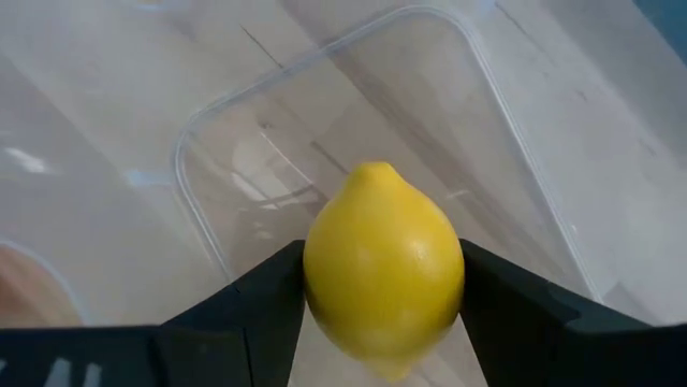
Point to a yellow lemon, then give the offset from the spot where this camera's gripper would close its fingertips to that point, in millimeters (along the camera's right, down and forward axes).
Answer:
[383, 268], offset (-3, -2, -30)

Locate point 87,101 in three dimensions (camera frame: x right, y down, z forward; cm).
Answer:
(-9.8, -3.5, 12.9)

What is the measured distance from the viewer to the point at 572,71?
0.422ft

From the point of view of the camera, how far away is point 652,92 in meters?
0.129

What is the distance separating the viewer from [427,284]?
0.079 meters

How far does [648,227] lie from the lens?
0.131 meters

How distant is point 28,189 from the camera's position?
0.130 meters

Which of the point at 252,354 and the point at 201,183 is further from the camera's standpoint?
the point at 201,183

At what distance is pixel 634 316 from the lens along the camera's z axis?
0.132 metres

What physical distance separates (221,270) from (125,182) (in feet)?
0.161

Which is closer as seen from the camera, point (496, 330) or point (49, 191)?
point (496, 330)

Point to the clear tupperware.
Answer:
(354, 118)

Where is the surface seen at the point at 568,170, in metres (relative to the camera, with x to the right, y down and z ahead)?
(0.083, -0.009, 0.130)

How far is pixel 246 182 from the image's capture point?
13.0cm

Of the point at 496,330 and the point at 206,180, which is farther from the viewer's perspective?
the point at 206,180

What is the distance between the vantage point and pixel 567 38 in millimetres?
128

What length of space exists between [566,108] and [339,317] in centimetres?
11.4

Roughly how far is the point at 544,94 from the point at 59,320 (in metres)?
0.203

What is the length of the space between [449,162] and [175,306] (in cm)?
11.7
